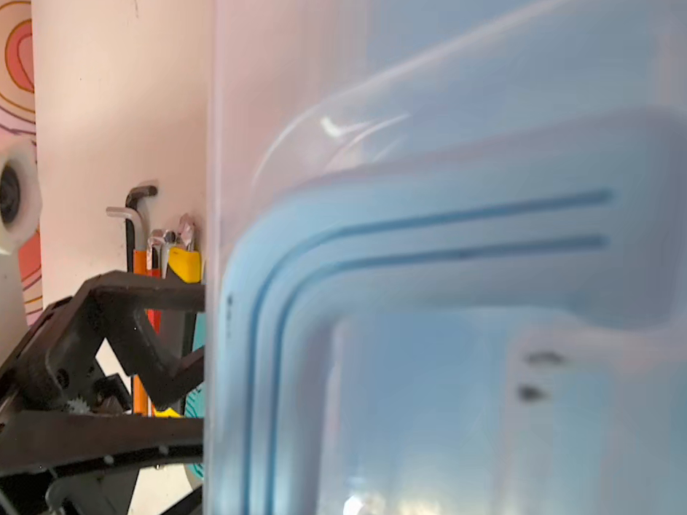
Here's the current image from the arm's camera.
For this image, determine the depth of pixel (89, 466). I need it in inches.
Roughly 4.7 inches.

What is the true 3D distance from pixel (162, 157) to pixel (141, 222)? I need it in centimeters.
I'd say 5.4 centimeters.

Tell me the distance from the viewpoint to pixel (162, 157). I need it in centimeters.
Estimated at 35.4 centimeters.

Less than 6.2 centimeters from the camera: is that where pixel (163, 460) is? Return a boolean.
false

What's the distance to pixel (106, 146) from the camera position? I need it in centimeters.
That's 42.0 centimeters.

